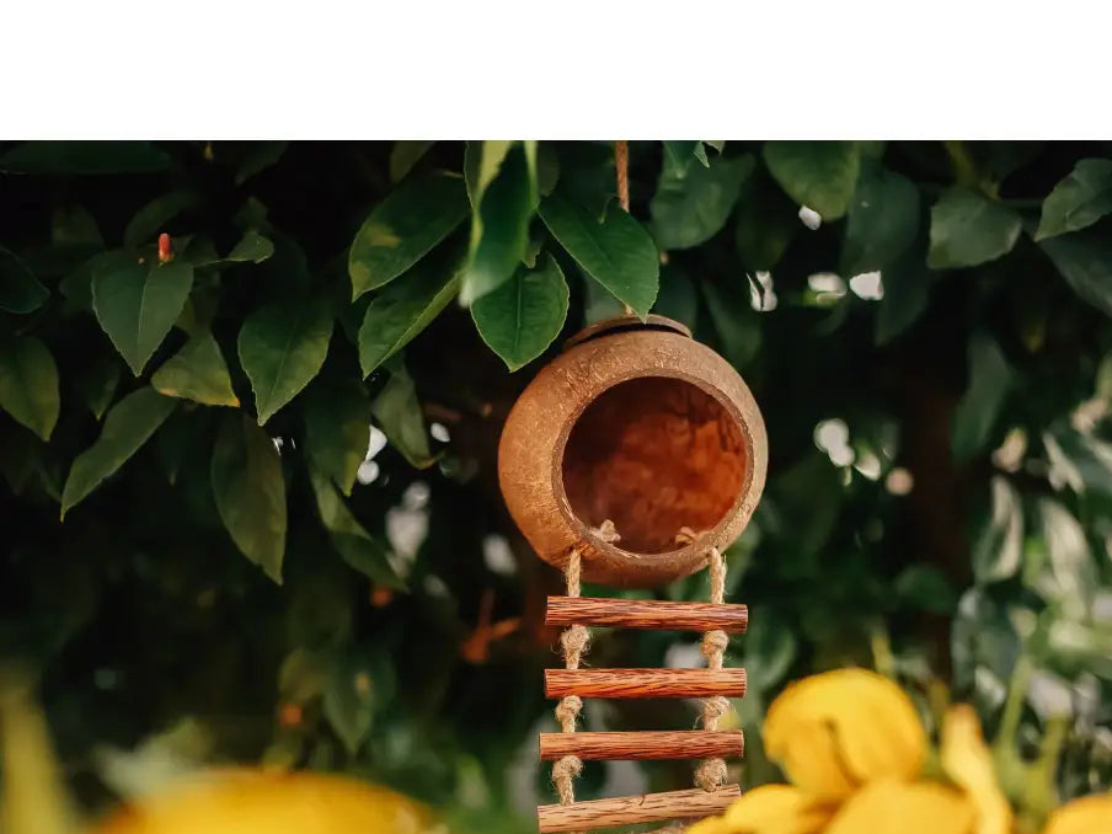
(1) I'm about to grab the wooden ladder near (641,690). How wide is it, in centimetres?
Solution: 8.8 cm
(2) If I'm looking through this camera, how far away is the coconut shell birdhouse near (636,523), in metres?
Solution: 0.875 m
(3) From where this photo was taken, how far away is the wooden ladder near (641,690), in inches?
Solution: 31.6 in
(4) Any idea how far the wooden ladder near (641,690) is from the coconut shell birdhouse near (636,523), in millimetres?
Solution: 104 mm
